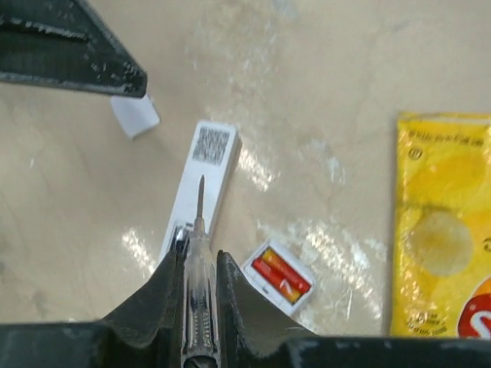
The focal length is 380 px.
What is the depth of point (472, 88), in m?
0.300
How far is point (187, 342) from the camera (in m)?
0.110
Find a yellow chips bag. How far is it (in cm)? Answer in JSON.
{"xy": [451, 241], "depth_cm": 27.3}
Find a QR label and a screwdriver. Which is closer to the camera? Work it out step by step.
QR label: at (213, 139), depth ≈ 31.7 cm
Screwdriver: at (200, 336), depth ≈ 11.1 cm
Comparison: 11.1 < 31.7
Closer: screwdriver
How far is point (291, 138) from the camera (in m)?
0.325
